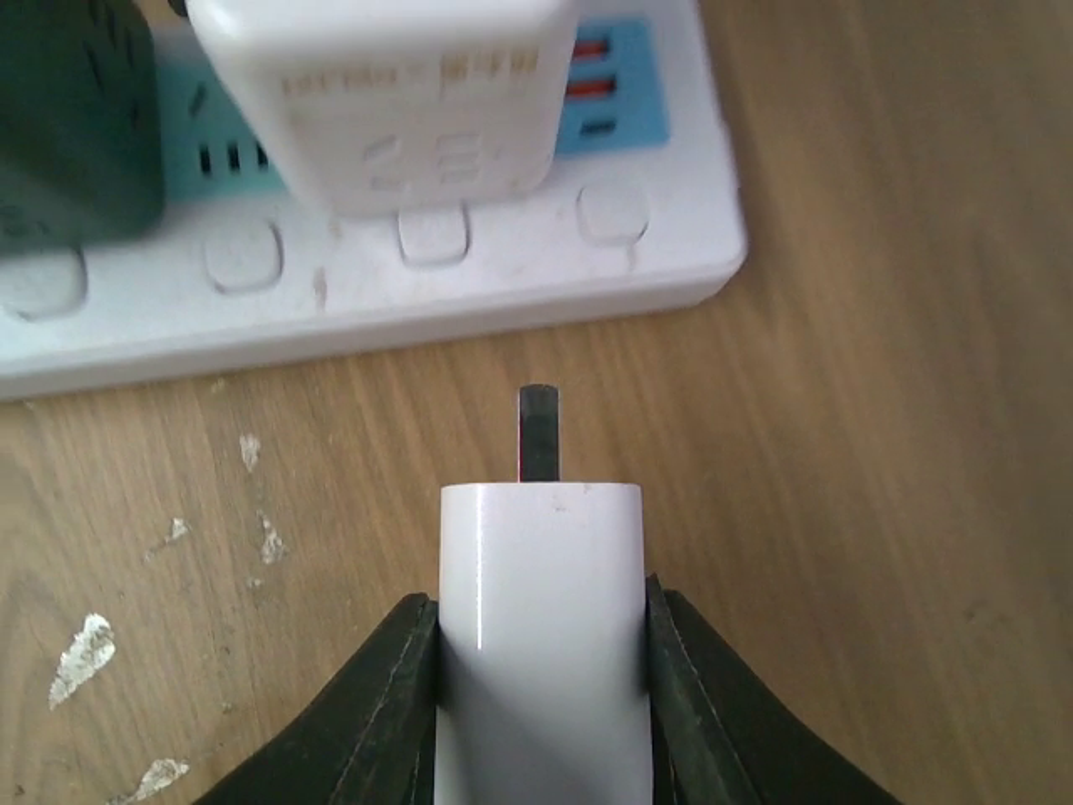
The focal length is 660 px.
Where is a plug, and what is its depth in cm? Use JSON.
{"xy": [542, 716], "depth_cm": 7.4}
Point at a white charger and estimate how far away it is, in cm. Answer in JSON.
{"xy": [386, 104], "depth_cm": 10.6}
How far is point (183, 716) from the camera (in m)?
0.16
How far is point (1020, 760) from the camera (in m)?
0.17
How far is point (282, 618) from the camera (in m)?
0.16
